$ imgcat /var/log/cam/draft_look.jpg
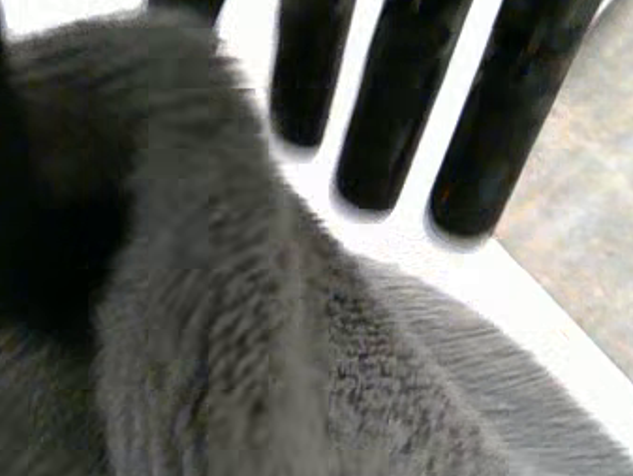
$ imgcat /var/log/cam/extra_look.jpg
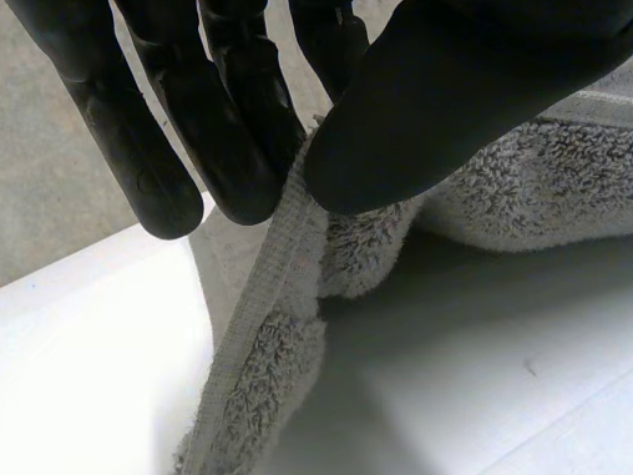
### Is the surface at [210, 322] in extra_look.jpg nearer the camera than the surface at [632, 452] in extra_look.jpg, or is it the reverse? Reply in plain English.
I'd say the surface at [632, 452] in extra_look.jpg.

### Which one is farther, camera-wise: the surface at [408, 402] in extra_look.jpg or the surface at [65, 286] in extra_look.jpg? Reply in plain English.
The surface at [65, 286] in extra_look.jpg.

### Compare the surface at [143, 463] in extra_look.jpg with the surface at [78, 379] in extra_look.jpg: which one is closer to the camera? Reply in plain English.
The surface at [143, 463] in extra_look.jpg is closer.

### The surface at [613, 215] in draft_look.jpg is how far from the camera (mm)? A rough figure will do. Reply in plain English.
Estimated at 755mm.

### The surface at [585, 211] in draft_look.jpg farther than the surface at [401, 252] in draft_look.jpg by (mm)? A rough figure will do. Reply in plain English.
The gap is 229mm.

